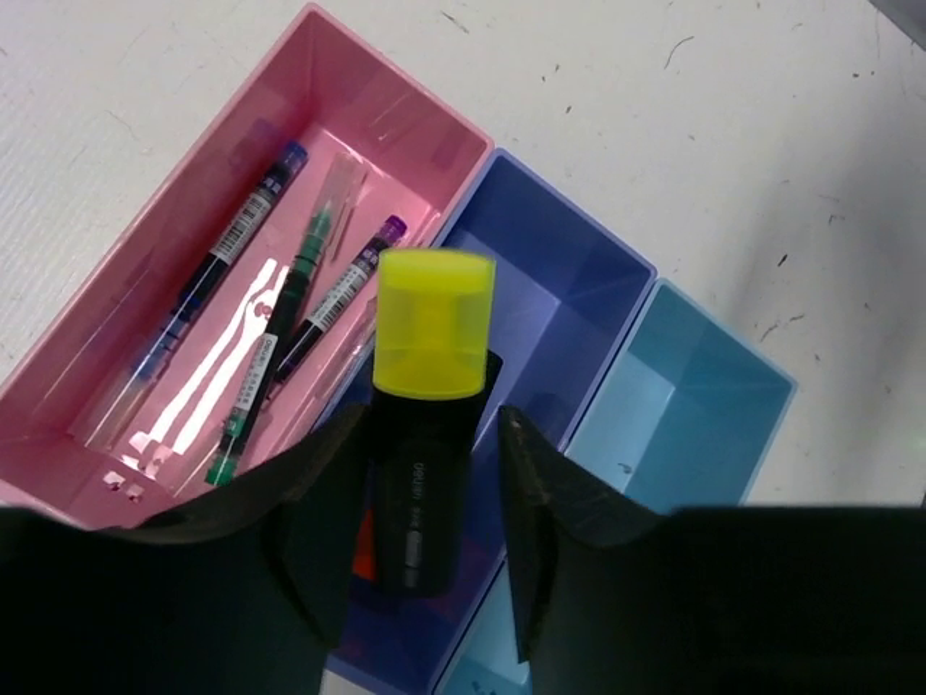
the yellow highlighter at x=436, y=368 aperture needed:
2.6 centimetres
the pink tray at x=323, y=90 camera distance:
21.7 centimetres
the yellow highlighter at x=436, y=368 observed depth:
12.8 centimetres
